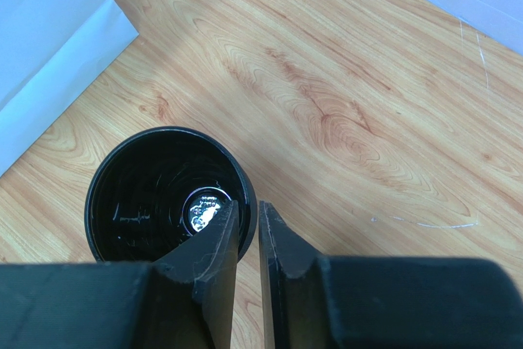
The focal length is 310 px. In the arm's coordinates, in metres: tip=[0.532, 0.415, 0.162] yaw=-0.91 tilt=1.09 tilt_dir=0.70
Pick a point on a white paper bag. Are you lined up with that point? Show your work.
White paper bag: pixel (15, 73)
Going straight down, the gripper lands at: (259, 223)
Error right in the picture ~ -0.193 m
Error up in the picture ~ 0.117 m
Picture right, in the arm's axes = (cos(yaw), sin(yaw)) = (cos(-0.91), sin(-0.91)) = (0.614, -0.790)
Picture up, in the arm's axes = (-sin(yaw), cos(yaw)) = (0.790, 0.614)
Move = error right * picture right + error up * picture up = -0.193 * (0.614, -0.790) + 0.117 * (0.790, 0.614) = (-0.026, 0.224) m
Goal = tip + move = (0.532, 0.415) + (-0.026, 0.224) = (0.506, 0.639) m
Distance to move = sqrt((-0.026)**2 + 0.224**2) = 0.226 m
Lined up (within 0.02 m)? 0.226 >= 0.02, so no
